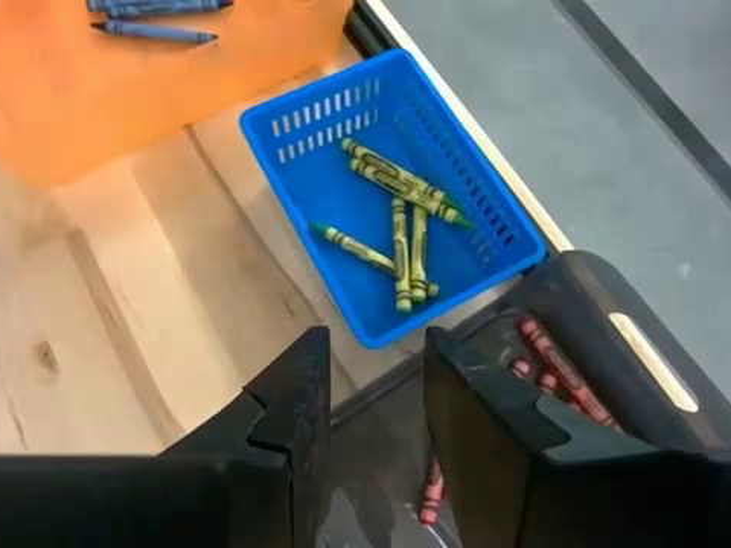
Input: Does the grey bin @ (587, 358) fall at a range of less than 10 centimeters from the camera? Return a boolean.
Output: False
Input: Let me know the depth of the blue bin @ (379, 213). Answer in centimeters.
Output: Approximately 32.3 centimeters.
Input: How much distance separates the camera from the spot at pixel (358, 509)? Answer in centimeters.
Output: 26.9 centimeters or so.
